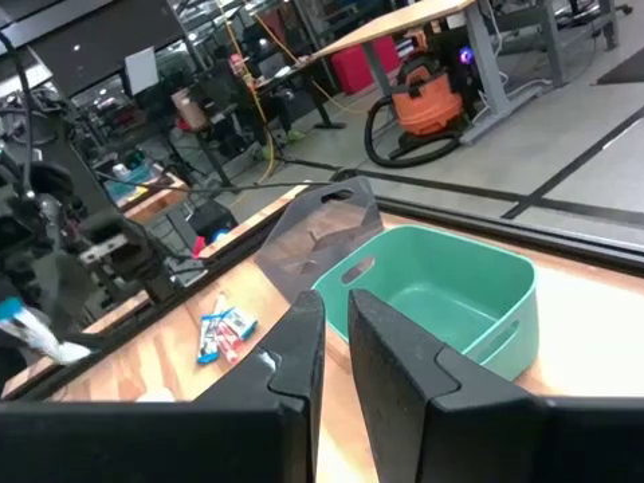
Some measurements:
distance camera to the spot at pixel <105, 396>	62.6 cm
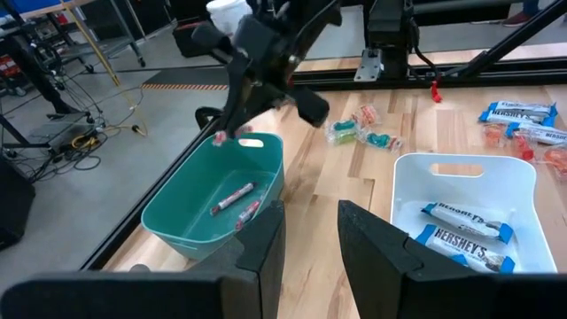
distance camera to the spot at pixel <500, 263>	29.4 cm
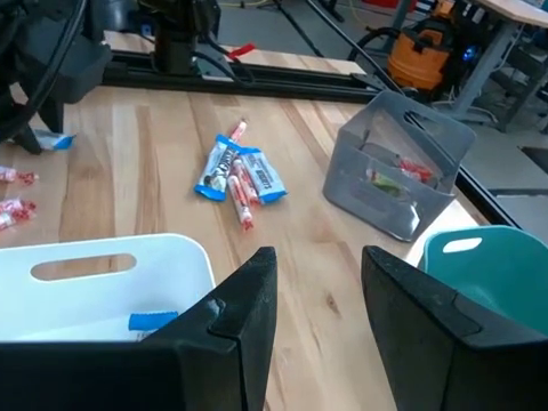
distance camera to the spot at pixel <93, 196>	35.5 cm
